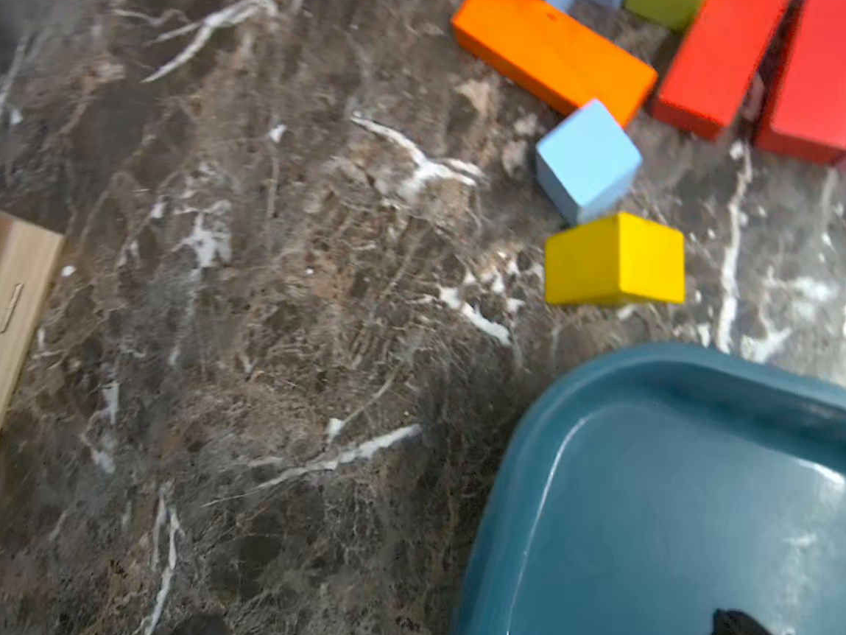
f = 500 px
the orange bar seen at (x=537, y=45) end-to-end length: 4 inches.
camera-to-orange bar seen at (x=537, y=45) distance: 8 inches.
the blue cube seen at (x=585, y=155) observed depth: 8 inches.
